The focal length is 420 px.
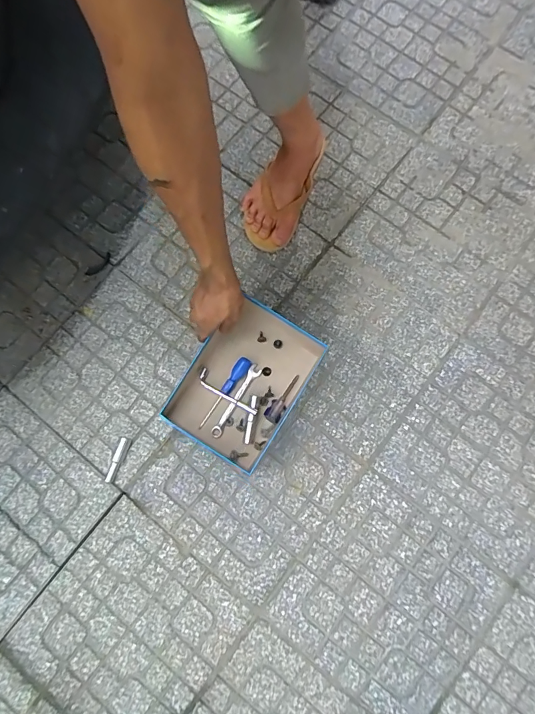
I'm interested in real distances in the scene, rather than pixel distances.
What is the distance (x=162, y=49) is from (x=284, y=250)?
1.727 feet

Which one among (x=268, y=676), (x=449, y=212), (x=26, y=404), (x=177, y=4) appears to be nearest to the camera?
(x=177, y=4)

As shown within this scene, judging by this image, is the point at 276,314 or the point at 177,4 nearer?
the point at 177,4

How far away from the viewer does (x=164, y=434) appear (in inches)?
28.85

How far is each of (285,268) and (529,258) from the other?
1.528 feet

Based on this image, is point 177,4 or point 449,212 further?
point 449,212

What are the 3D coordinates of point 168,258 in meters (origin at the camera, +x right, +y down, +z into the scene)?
(-0.192, -0.189, 0.801)

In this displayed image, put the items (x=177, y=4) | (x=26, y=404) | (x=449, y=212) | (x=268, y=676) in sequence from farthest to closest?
(x=449, y=212)
(x=26, y=404)
(x=268, y=676)
(x=177, y=4)

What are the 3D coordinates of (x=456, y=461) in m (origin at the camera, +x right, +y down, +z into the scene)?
(0.328, 0.181, 0.722)

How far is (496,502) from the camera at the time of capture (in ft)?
2.308

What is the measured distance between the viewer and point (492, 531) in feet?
2.272

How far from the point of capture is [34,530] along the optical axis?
693 mm

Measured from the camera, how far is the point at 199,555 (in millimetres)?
690

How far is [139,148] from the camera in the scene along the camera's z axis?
36.4 centimetres

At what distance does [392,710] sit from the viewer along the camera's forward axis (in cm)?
63.6

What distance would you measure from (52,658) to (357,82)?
1206mm

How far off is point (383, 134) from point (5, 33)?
0.676 m

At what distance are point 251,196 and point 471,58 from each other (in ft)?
1.890

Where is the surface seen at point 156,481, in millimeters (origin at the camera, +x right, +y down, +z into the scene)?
(-192, 215, 716)

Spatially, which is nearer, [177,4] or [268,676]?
[177,4]

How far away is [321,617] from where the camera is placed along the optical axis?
2.191 feet

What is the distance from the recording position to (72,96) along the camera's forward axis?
1.719 ft

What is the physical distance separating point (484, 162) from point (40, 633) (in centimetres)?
116.6
